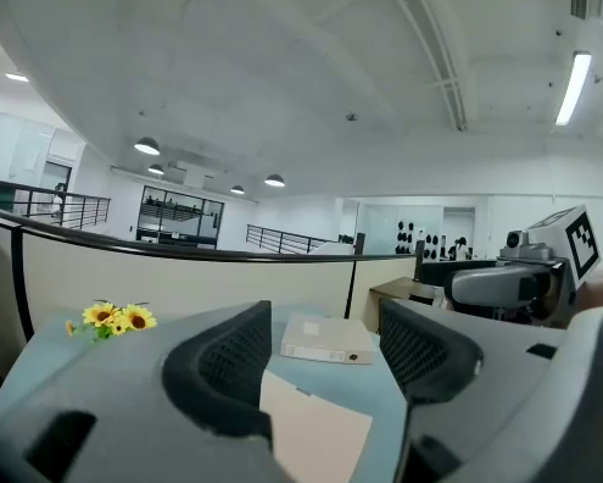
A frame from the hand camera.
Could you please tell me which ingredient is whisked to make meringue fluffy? Egg whites
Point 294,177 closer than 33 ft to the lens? yes
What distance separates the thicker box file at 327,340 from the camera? 2.0 ft
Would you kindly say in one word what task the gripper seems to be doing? Grasping
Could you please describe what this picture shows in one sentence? A wide-angle view from a gripper shows its dark jaws over a desk with a flat box, a sheet of paper and yellow flowers, in a bright office with low partitions.
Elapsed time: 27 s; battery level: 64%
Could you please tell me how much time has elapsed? The elapsed time is 27 seconds.
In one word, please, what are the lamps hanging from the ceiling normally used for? Lighting
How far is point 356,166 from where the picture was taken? 13.0 ft
